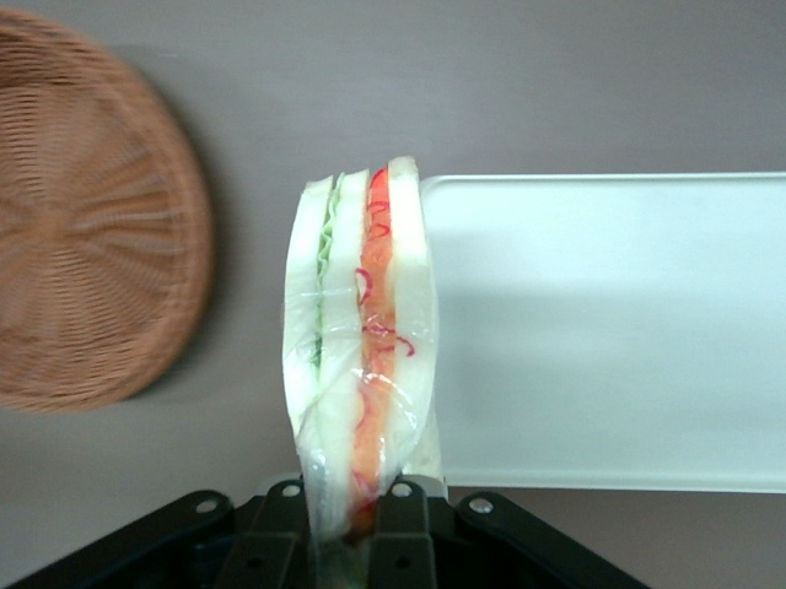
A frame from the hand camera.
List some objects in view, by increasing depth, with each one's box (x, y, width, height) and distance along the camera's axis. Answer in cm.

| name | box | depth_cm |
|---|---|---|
| white rectangular tray | [421, 173, 365, 319] | 38.2 |
| brown wicker basket | [0, 10, 212, 401] | 38.4 |

